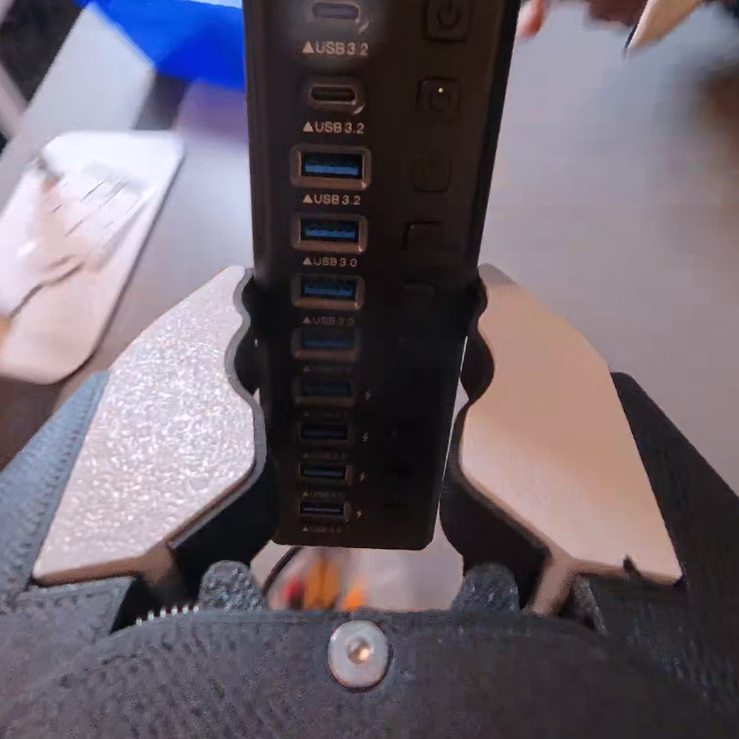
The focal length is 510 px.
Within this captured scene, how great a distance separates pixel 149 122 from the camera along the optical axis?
1.459ft

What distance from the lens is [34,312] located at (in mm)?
401

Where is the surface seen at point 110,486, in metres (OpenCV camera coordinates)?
(-0.036, 0.016, 0.072)

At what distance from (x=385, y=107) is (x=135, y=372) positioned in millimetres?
67

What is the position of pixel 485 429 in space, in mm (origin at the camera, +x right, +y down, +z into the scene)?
(18, 9, 82)

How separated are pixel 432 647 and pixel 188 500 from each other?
0.036 metres

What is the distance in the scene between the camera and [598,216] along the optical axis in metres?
0.314

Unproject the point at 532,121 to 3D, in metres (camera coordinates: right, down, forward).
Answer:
(0.117, -0.180, 0.345)

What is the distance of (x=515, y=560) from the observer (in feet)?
0.233

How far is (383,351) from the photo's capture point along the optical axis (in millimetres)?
120

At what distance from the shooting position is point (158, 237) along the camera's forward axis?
1.308 feet

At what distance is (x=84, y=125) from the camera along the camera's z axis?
46.5 cm

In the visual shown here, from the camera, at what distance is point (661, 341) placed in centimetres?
28.5

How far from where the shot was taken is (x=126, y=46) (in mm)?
490
